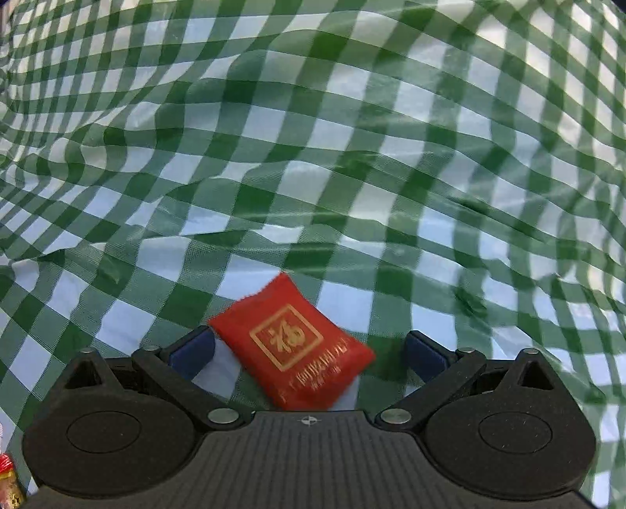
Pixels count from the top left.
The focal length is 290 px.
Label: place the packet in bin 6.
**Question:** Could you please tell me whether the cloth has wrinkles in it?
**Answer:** Yes, the cloth is wrinkled.

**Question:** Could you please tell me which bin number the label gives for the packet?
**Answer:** Bin 6

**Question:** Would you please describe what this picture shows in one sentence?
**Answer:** A small red packet with gold markings lies on a wrinkled green and white checked cloth, between the two fingers of a dark gripper, with part of another item at the left edge.

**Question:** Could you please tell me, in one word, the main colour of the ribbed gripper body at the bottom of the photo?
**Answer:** Black

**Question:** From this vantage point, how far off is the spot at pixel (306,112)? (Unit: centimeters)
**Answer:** 22.7 cm

